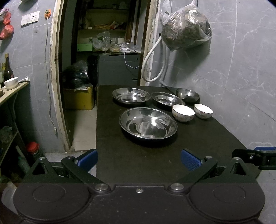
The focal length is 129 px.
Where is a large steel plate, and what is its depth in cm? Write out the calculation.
Position in the image: (148, 123)
Endpoints: (118, 118), (177, 128)
Apparent size = √((177 − 118)² + (128 − 118)²) = 60 px
Real size ≈ 16.4 cm
Depth = focal length × real size ÷ apparent size = 129 × 16.4 ÷ 60 = 35.3 cm
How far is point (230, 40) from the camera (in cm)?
36.4
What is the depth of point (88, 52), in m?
1.76
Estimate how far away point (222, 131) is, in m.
0.42
